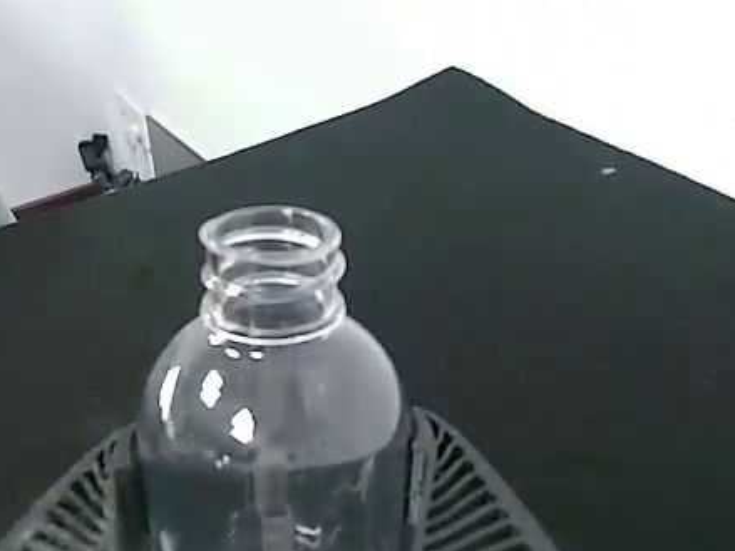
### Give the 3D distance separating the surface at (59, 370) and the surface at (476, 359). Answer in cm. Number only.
19.0

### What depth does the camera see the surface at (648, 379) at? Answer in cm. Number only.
31.5

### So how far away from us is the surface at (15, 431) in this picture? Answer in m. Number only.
0.316

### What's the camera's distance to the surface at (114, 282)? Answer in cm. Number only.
39.0

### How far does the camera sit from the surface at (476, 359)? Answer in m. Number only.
0.329

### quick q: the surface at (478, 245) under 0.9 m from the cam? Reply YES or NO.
YES

